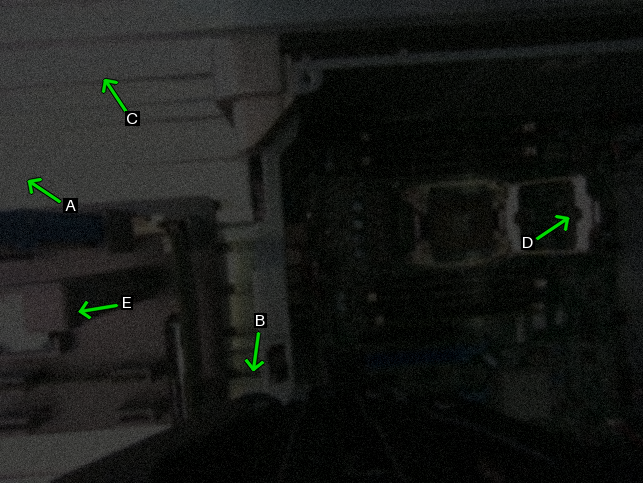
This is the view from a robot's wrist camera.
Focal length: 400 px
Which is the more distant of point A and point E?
Point A
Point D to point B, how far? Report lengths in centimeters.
32.2 cm
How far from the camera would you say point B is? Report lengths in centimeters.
37.4 cm
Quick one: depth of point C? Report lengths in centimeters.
36.4 cm
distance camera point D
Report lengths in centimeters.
35.6 cm
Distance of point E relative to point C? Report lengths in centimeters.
23.8 cm
